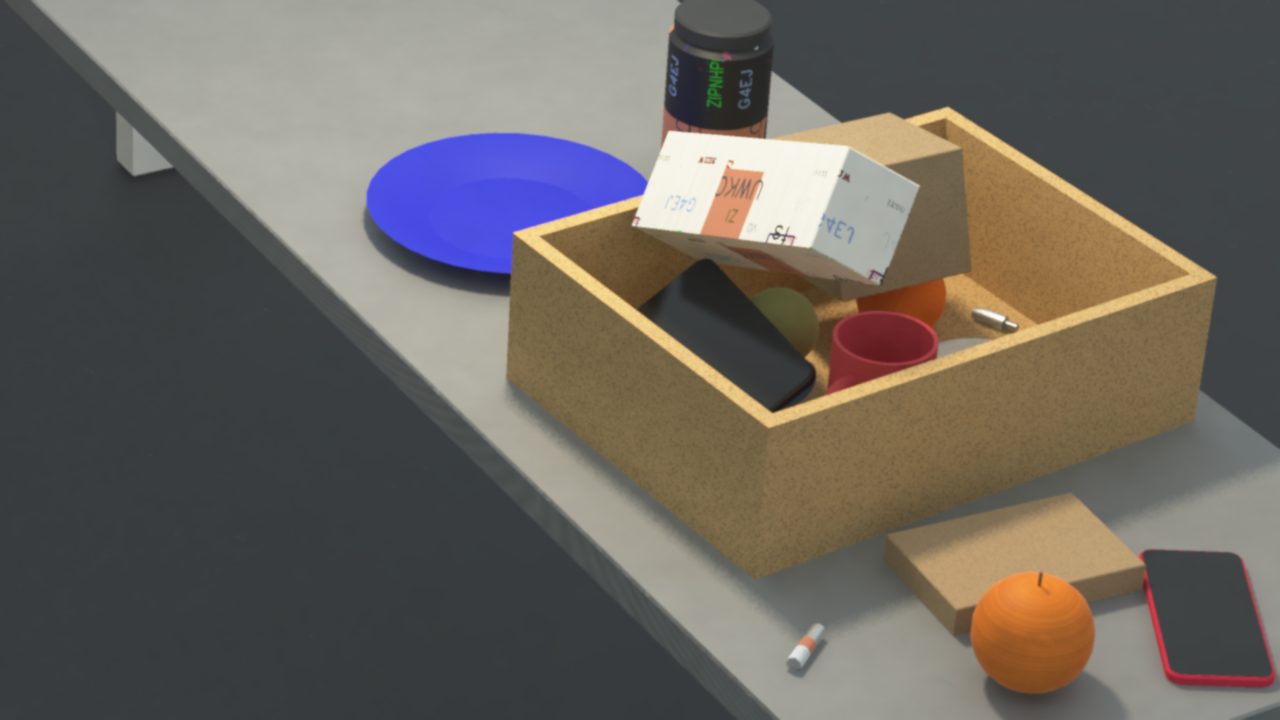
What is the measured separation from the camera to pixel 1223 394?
4025mm

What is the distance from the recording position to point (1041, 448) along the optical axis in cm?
263.3

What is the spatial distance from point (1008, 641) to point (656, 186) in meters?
0.477

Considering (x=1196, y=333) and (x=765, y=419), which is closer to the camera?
(x=765, y=419)

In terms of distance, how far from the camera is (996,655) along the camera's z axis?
7.839 ft

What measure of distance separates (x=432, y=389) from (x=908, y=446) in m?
0.369

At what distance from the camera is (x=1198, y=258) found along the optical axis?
4.281 metres

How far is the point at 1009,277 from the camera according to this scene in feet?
9.310

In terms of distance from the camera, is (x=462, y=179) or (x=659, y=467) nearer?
(x=659, y=467)

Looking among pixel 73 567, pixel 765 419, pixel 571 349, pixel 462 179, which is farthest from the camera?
pixel 73 567

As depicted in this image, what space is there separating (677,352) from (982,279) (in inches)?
16.34

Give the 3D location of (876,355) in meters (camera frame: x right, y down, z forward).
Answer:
(0.166, -0.003, 2.632)

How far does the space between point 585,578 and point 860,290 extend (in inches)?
40.53

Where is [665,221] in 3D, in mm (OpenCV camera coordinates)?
(18, -98, 2650)

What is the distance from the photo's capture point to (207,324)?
158.44 inches

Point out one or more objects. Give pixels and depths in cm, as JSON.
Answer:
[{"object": "plate", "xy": [491, 193], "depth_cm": 294.8}, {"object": "plug", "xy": [993, 319], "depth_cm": 280.9}]

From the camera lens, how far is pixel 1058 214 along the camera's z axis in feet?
9.087

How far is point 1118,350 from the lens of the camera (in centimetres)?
263.4
